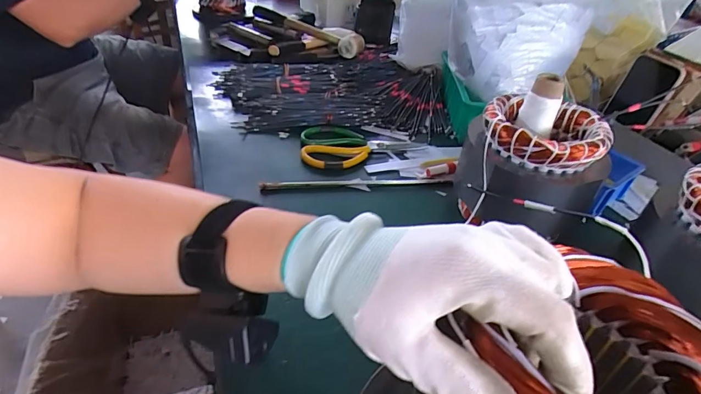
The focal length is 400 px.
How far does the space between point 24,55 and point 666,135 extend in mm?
1243

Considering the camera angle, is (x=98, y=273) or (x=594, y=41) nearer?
(x=98, y=273)

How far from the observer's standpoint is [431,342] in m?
0.187

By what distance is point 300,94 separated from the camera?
69.0cm

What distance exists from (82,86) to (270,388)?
0.990 m

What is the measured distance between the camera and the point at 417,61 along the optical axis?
853mm

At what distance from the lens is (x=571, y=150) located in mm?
388

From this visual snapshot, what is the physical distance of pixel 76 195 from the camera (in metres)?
0.283

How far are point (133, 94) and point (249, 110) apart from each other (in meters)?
0.967

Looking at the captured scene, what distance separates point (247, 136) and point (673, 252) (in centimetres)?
53.9

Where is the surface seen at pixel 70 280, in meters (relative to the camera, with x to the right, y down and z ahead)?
(-0.199, 0.059, 0.286)

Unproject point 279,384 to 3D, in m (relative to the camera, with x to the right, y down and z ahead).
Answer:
(-0.057, 0.151, 0.324)

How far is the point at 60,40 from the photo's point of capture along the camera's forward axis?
0.823 meters

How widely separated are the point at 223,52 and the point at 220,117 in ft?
0.829

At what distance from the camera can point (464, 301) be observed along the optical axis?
0.601 ft

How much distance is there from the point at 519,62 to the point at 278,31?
0.544m

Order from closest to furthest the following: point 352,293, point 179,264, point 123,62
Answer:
point 352,293
point 179,264
point 123,62

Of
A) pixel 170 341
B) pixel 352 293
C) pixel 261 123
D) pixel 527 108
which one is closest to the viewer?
pixel 352 293

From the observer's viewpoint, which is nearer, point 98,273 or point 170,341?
point 98,273

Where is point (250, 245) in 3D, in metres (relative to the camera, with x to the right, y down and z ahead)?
(-0.063, 0.031, 0.256)

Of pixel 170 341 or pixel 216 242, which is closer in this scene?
pixel 216 242

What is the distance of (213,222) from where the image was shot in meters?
0.275

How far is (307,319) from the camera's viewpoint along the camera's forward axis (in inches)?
14.49
